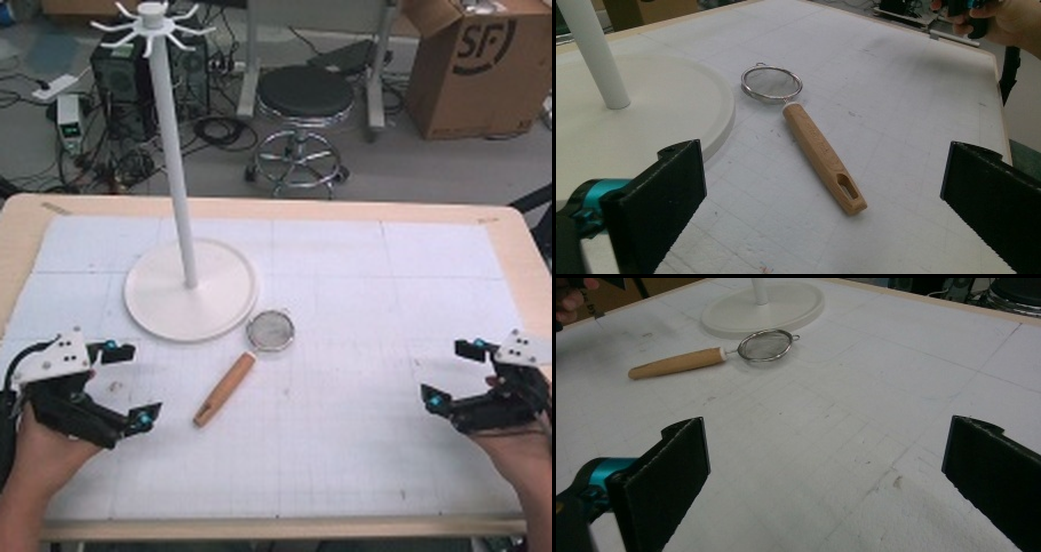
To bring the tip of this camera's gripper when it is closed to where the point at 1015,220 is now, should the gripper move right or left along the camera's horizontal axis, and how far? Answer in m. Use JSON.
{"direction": "right", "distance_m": 0.049}

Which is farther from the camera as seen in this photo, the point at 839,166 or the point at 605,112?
the point at 605,112

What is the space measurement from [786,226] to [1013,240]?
128 millimetres

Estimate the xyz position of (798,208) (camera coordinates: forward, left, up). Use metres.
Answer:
(0.183, 0.000, -0.052)

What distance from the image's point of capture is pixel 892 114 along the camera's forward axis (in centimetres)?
29.0

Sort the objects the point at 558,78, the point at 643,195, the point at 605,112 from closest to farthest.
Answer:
the point at 643,195 < the point at 605,112 < the point at 558,78

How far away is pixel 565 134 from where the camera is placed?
0.641 feet

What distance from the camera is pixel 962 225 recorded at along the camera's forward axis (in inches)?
7.45

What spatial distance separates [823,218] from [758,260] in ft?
0.18

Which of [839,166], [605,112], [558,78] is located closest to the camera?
[839,166]

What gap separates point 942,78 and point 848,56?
0.498 feet

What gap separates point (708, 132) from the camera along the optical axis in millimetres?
217

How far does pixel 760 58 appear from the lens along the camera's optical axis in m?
0.36

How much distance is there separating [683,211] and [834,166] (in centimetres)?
13.4

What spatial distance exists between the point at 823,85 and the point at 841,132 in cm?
8.9

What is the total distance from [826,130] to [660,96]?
0.17 m

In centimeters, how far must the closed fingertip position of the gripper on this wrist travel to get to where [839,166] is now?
8.8

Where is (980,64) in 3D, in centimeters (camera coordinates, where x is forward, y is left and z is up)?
(45.4, -33.6, 13.4)

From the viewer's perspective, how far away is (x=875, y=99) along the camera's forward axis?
311 mm

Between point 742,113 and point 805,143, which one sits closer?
point 805,143

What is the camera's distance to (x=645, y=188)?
62 mm

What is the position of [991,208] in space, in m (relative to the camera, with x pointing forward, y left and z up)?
(0.073, -0.057, -0.021)

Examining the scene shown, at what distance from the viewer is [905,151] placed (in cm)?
24.5

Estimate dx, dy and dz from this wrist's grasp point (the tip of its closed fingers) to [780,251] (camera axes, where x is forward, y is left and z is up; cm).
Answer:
(4.4, 2.1, -6.6)

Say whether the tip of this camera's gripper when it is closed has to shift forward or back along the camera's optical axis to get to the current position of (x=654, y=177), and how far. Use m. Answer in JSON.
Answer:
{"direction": "back", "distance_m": 0.048}

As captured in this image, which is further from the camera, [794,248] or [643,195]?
[794,248]

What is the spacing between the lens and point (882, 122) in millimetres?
276
